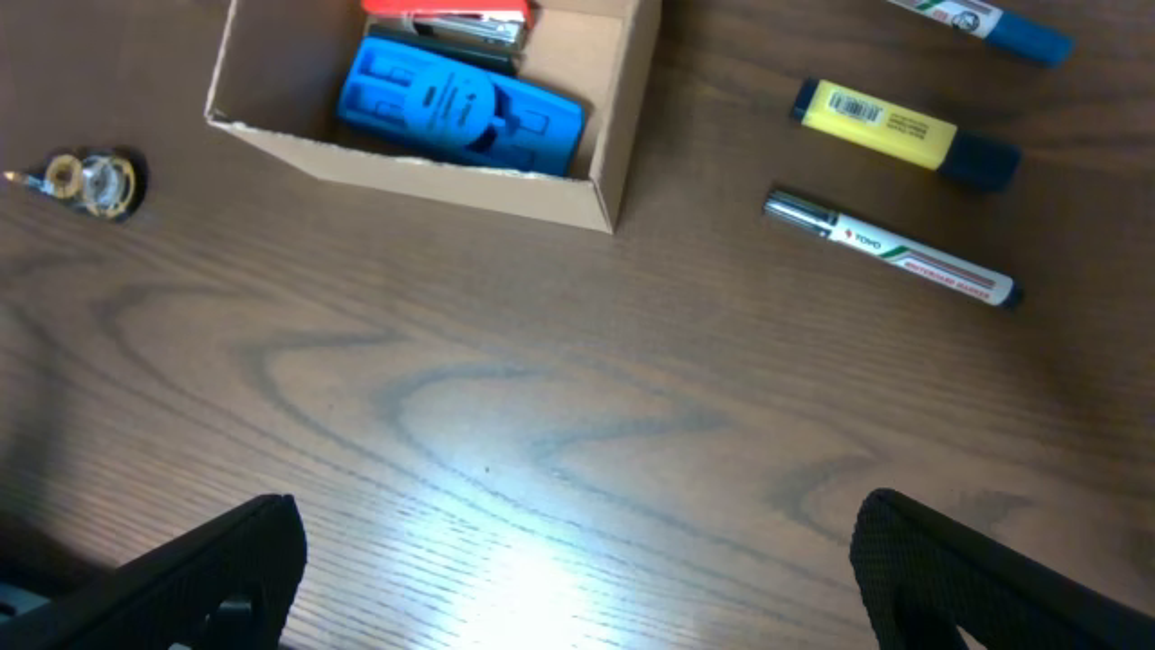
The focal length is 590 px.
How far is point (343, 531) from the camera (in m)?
0.351
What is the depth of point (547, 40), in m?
0.355
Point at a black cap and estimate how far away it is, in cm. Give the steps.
Location: (980, 163)
Endpoints: (949, 149), (1013, 174)
Size in pixels = sqrt((1013 - 949)**2 + (174 - 149)**2) = 69 px
Actual size ~ 3.3 cm
Distance from the camera = focal length * actual size / size in pixels = 590 * 3.3 / 69 = 28.2 cm
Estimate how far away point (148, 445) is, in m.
0.373
